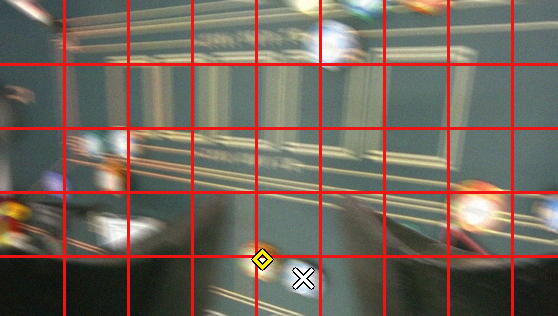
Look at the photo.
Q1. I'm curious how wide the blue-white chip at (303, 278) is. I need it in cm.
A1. 4.3 cm

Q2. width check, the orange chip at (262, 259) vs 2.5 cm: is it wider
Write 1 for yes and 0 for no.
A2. 1

